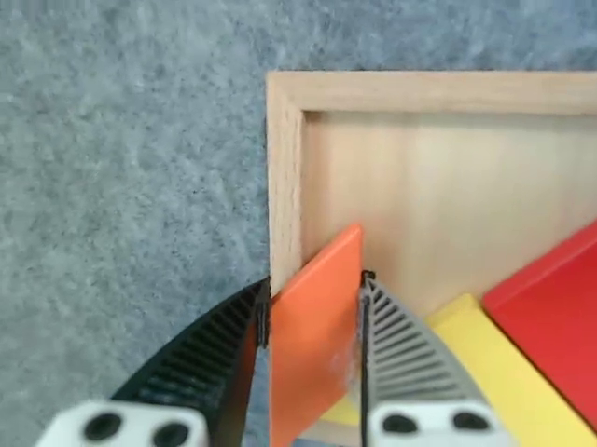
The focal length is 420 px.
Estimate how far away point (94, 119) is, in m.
0.14
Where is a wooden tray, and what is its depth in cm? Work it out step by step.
Location: (465, 171)
Opposite edges: (431, 73), (431, 311)
Size in the image = 311 − 73 = 238 px
Real size ≈ 6.9 cm
Depth = focal length × real size / size in the image = 420 × 6.9 / 238 = 12.2 cm
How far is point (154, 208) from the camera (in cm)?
14.1
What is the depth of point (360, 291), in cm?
11.9
